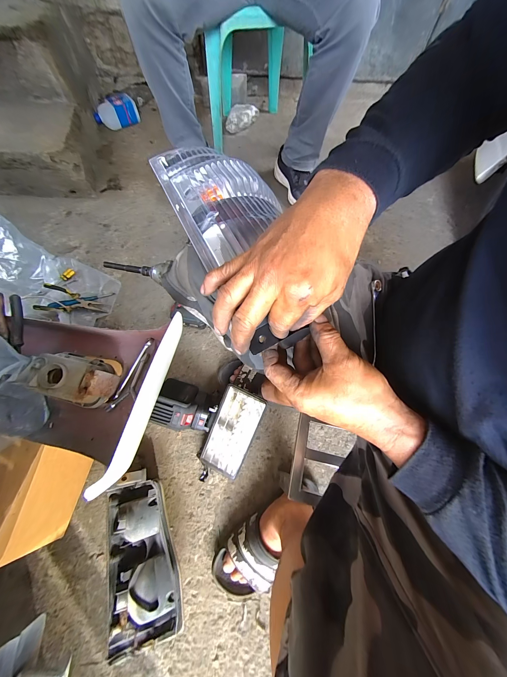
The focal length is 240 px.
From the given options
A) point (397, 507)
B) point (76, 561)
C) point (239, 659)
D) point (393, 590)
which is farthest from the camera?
point (76, 561)

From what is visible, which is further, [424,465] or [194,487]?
[194,487]

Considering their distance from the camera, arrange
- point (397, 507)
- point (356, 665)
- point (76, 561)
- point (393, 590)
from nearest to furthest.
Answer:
point (356, 665) < point (393, 590) < point (397, 507) < point (76, 561)

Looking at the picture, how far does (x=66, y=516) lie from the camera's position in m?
0.549

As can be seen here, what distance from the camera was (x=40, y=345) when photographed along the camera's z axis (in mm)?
526

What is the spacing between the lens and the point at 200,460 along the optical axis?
60.8cm

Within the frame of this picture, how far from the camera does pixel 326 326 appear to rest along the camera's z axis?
0.243 meters

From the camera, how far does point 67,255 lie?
0.866 m

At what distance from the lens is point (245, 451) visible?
1.888ft

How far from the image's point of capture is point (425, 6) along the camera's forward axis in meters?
1.017

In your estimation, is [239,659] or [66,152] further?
[66,152]

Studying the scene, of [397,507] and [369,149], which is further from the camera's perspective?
[397,507]

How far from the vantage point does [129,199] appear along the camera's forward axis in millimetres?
993

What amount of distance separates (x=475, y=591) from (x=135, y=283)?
3.081 ft

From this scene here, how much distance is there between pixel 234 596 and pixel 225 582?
4.1 centimetres

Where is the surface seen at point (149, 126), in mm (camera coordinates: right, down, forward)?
(-525, -1069, 1207)

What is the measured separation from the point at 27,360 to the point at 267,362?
1.579 feet

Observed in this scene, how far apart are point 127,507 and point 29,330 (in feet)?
1.465

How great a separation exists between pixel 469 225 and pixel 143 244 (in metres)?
1.275

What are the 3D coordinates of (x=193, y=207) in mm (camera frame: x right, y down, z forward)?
(-73, -158, 289)

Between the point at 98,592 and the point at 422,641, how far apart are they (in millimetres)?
678

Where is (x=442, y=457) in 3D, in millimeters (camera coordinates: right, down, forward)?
(149, 94, 188)

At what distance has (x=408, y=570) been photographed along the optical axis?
0.194 metres
